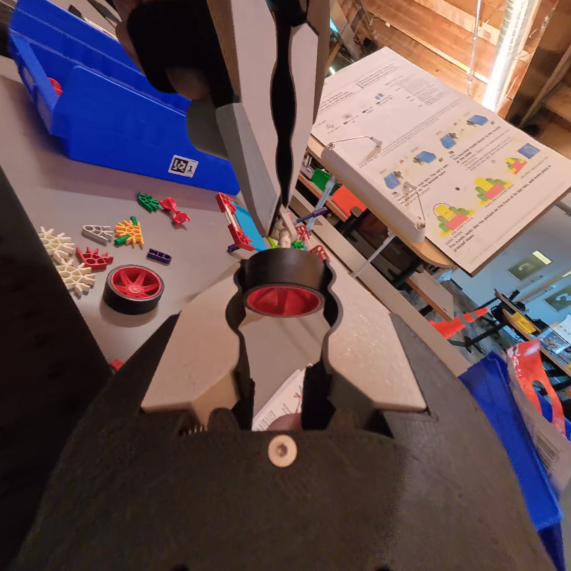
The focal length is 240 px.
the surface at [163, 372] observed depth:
0.2 ft.
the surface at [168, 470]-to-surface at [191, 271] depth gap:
0.8 ft.
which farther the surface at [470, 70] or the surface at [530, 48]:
The surface at [470, 70].
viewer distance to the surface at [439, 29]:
14.0 ft.
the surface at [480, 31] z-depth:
11.5 ft.
